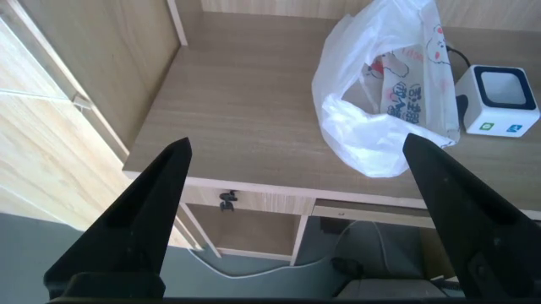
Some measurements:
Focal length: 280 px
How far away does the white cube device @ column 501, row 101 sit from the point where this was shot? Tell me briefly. 45.7 centimetres or so.
